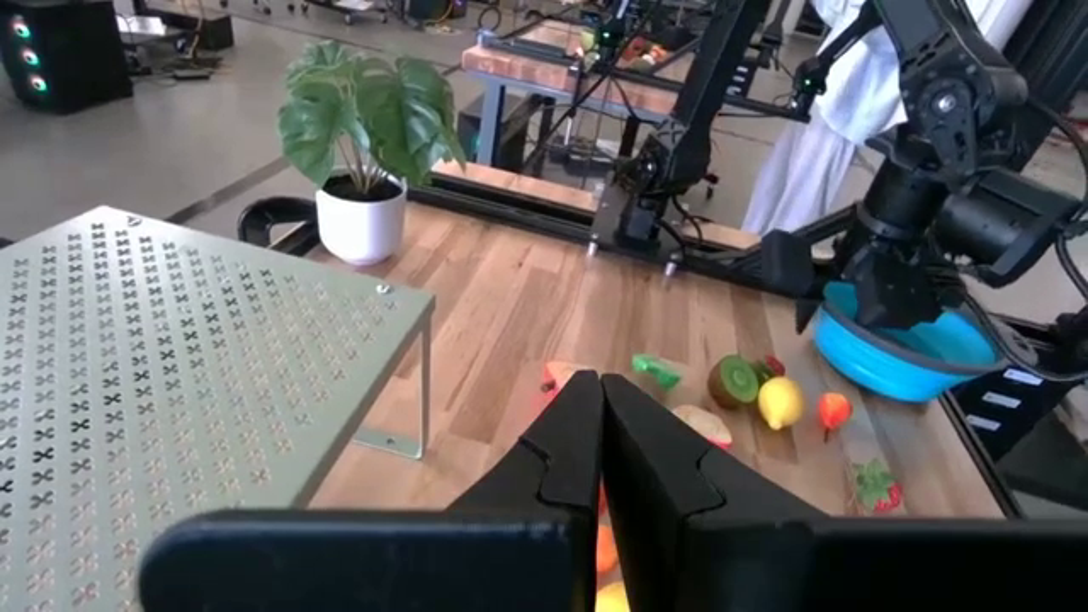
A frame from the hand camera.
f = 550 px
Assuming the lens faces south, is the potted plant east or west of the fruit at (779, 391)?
east

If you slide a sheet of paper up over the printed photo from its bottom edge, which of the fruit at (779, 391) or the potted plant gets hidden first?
the fruit

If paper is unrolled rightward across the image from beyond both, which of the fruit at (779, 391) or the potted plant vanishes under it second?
the fruit

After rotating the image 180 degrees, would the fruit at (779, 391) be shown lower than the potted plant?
no

